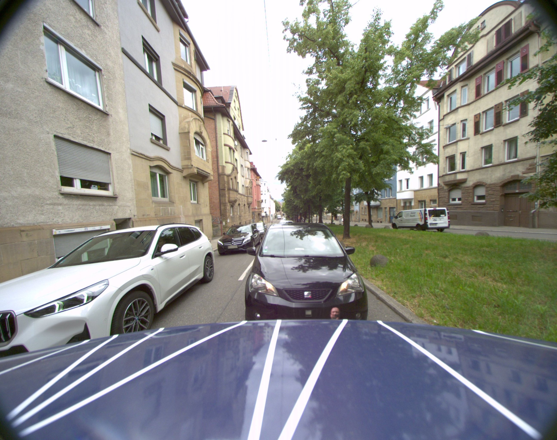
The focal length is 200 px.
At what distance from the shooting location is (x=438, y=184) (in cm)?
2313

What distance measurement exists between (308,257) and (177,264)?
8.54ft

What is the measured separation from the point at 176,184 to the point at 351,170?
33.7 ft

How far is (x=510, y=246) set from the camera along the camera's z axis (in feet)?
22.7

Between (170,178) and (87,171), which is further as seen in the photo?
(170,178)

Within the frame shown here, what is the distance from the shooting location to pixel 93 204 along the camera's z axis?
6.83 meters

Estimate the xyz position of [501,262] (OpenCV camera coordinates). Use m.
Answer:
(5.45, 1.00, 4.81)

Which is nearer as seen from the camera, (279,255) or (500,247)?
(279,255)

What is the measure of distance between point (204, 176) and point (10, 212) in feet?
36.0

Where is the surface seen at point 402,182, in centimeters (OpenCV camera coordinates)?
(1831, -593, 2924)

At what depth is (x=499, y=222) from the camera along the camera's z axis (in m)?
16.8

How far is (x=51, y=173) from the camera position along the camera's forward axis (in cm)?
566

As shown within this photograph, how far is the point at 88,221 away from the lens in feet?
21.8

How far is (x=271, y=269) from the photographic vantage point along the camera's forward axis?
2.93 m

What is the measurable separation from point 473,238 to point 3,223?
16574 millimetres

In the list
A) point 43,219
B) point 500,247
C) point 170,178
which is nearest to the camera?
point 43,219

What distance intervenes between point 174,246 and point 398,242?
926 centimetres

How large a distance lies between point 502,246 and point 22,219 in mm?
14532

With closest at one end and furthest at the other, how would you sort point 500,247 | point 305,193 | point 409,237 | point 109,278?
point 109,278, point 500,247, point 409,237, point 305,193

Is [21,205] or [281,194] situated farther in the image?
[281,194]

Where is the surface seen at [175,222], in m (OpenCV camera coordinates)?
(-6.26, 0.03, 11.79)

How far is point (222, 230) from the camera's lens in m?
22.6

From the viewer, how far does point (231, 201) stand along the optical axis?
23430 millimetres
